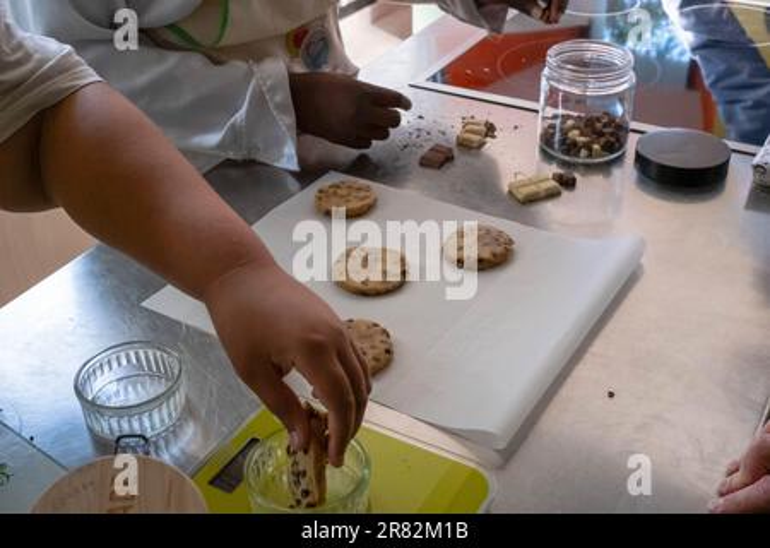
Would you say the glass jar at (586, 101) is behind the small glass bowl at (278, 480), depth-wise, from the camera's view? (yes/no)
yes
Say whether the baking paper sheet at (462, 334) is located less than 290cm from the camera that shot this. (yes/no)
yes
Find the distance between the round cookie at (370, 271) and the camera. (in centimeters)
123.0
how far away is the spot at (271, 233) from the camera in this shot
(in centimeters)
130.4
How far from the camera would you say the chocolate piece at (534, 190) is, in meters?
1.340
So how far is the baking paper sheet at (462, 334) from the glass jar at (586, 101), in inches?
15.4
